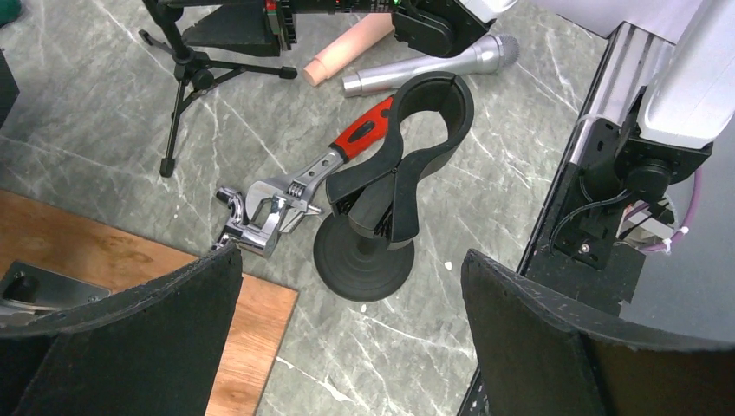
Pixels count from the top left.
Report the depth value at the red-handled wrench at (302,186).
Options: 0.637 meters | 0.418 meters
0.418 meters

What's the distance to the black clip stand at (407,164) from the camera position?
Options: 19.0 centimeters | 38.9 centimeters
19.0 centimeters

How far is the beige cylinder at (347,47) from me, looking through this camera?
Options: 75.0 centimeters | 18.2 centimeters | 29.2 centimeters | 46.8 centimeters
46.8 centimeters

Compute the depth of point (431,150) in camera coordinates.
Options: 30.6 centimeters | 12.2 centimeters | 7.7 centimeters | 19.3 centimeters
19.3 centimeters

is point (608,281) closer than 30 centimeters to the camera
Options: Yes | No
No

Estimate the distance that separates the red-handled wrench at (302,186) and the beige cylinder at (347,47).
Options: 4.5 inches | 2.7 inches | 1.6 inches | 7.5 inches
7.5 inches

